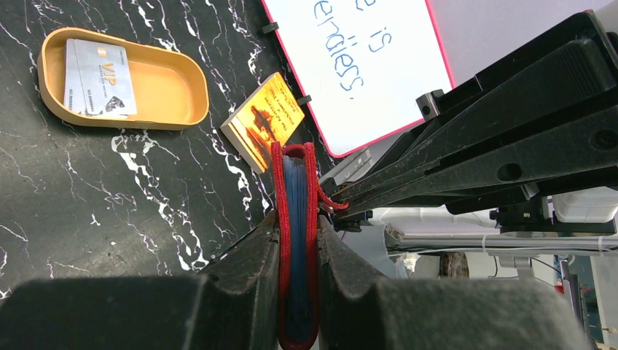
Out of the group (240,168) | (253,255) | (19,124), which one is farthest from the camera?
(240,168)

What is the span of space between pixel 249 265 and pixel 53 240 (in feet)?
1.193

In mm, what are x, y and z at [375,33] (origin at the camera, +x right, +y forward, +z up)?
(145, 629, 289)

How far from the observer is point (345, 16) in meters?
0.617

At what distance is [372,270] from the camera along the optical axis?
0.074 m

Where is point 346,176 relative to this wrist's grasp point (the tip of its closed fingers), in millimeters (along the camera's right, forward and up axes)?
(106, 612, 22)

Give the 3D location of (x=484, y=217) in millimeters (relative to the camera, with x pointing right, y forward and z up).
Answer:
(450, 775, -98)

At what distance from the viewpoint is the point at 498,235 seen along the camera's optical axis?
2.448 ft

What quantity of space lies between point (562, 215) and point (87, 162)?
1.956 ft

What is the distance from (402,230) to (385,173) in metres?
0.799

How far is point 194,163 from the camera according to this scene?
1.555 ft

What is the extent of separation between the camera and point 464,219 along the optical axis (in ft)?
2.621

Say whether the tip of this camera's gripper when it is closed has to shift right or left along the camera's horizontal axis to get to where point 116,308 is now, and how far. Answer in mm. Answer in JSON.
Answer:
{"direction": "left", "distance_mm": 16}

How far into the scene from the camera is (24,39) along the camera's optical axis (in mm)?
339

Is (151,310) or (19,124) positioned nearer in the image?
(151,310)

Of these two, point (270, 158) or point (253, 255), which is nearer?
point (253, 255)

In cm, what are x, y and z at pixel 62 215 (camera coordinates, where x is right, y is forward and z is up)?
(-26.7, 34.5, -4.2)

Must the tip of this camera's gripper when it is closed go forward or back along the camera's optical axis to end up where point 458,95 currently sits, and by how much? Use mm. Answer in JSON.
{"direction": "forward", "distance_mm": 35}

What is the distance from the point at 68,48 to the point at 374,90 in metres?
0.518

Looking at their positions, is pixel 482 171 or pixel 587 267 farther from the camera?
pixel 587 267

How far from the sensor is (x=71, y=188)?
354 millimetres

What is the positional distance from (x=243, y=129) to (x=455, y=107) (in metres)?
0.397

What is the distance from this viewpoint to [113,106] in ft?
1.210

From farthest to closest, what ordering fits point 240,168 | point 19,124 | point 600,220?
point 240,168, point 600,220, point 19,124

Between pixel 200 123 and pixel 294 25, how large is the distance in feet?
0.941

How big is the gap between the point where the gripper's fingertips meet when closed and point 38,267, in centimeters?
33.3

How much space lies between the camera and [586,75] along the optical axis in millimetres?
117
